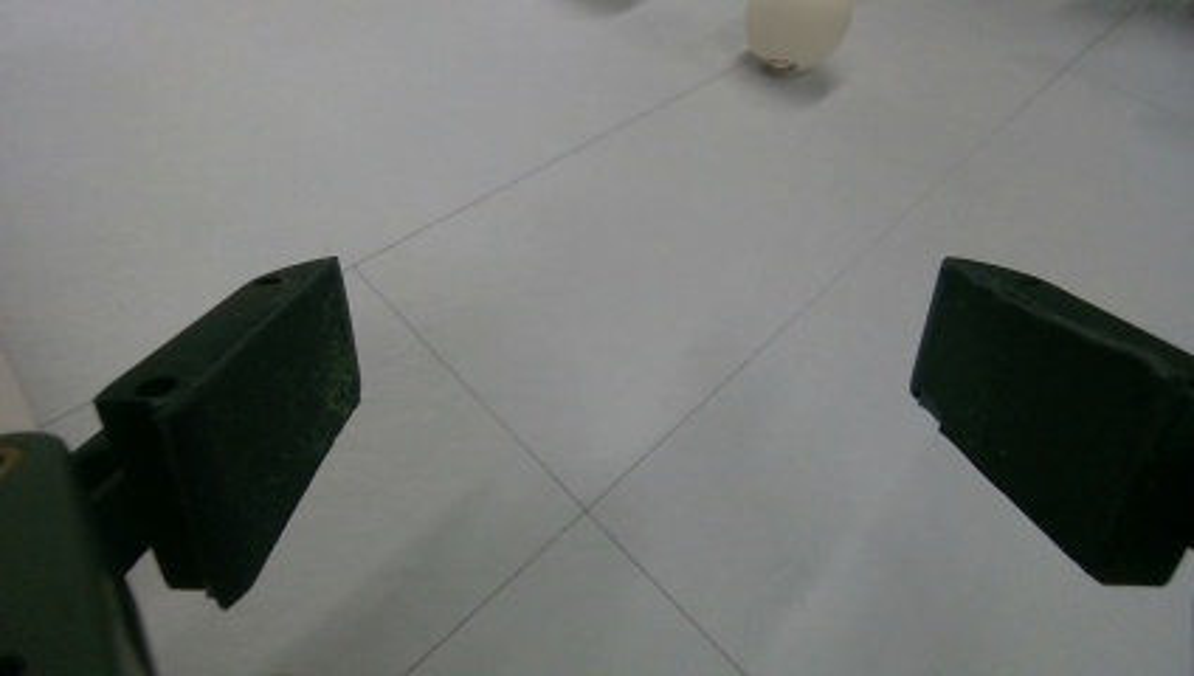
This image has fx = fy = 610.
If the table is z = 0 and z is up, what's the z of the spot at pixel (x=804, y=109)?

0 mm

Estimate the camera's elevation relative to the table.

122 mm

